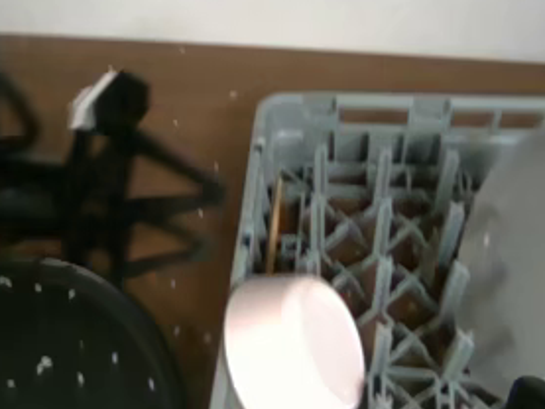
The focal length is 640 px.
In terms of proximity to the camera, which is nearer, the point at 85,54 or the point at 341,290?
the point at 341,290

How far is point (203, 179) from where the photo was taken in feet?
1.298

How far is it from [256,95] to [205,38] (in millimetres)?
116

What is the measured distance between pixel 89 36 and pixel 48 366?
449 millimetres

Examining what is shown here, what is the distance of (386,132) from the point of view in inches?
23.76

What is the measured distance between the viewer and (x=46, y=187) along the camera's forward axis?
38.8 centimetres

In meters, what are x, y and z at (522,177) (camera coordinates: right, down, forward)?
(0.179, -0.020, 0.493)

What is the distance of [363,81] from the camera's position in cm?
72.9

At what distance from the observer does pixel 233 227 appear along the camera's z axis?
2.049ft

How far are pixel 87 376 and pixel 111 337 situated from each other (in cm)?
3.9

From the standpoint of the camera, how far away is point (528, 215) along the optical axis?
48.7 cm

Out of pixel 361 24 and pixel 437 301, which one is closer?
pixel 437 301

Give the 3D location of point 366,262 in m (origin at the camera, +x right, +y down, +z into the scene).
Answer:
(0.079, 0.050, 0.574)

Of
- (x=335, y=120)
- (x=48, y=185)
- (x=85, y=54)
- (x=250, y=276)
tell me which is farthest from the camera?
(x=85, y=54)

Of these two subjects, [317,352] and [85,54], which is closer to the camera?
[317,352]

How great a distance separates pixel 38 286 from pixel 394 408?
1.089 feet

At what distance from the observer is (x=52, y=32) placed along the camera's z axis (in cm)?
80.9

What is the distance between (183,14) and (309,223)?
319 mm

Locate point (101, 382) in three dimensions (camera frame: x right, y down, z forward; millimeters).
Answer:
(-146, 151, 535)

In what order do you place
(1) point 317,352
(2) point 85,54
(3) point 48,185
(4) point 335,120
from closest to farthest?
(3) point 48,185 < (1) point 317,352 < (4) point 335,120 < (2) point 85,54

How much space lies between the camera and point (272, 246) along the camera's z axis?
0.578 metres

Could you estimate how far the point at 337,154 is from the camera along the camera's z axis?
62.9 centimetres

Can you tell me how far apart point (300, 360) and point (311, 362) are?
12mm
